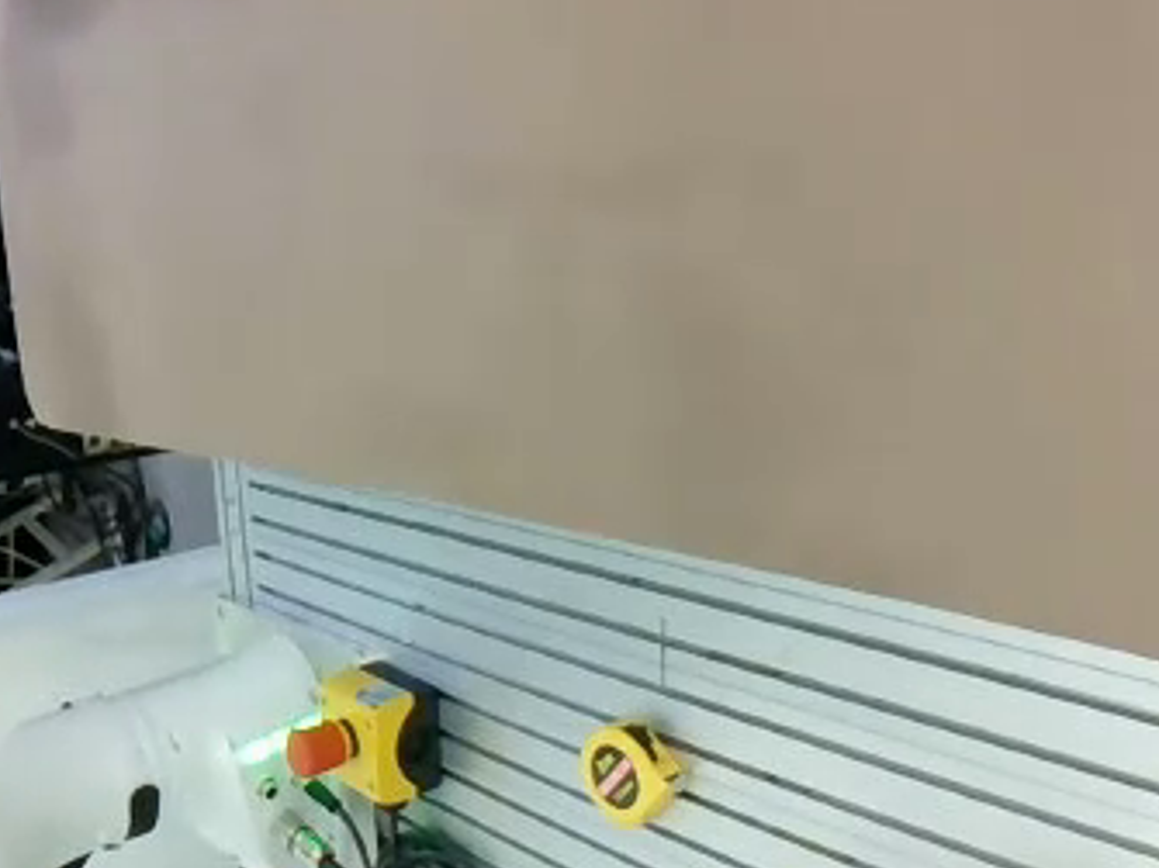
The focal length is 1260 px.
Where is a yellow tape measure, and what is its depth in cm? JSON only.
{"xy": [631, 772], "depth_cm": 71.3}
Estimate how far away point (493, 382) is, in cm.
55.2
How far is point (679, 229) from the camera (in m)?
0.45
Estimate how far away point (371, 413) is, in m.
0.63
